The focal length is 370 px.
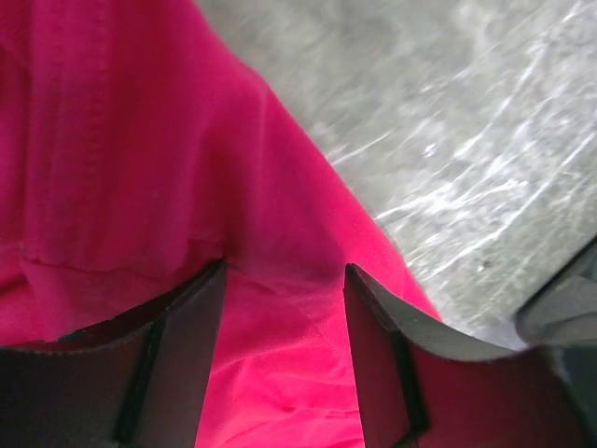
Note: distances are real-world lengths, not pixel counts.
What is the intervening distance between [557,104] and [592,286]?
0.32 meters

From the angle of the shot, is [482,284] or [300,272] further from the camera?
[482,284]

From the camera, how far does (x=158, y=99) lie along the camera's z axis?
0.10 meters

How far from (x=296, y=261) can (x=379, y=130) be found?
2.53 inches

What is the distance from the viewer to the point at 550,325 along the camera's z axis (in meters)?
0.45

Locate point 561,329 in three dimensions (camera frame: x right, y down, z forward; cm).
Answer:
(32.4, 12.6, 44.3)

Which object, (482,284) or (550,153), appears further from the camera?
(482,284)

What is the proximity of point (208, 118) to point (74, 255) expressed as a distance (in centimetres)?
5.9

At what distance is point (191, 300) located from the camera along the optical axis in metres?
0.11

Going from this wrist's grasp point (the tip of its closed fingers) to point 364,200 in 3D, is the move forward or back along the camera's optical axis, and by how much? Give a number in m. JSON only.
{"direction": "forward", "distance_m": 0.025}

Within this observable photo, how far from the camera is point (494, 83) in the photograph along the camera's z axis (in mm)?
170

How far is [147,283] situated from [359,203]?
9.4 cm

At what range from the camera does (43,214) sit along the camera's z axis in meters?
0.10

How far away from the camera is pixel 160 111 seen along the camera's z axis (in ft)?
0.33

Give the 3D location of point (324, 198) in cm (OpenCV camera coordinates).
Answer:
(1.1, -1.1, 14.7)

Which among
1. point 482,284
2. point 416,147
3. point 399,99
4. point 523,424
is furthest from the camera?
point 482,284

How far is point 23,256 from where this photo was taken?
0.11 meters

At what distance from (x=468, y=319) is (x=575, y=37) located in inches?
11.22

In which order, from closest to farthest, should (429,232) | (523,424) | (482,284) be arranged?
(523,424), (429,232), (482,284)

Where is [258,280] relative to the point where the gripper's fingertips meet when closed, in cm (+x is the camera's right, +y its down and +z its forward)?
(-1.0, 0.5, 0.2)

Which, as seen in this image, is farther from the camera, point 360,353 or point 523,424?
point 360,353

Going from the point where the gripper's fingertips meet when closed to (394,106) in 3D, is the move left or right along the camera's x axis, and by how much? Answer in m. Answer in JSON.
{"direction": "right", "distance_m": 0.045}

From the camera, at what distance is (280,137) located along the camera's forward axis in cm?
12.6

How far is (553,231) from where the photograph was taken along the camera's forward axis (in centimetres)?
35.2

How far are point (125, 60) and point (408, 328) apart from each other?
95mm

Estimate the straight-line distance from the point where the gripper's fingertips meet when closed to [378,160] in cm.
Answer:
6.4

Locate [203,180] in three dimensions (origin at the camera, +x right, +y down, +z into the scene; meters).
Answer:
(-0.031, -0.015, 0.120)
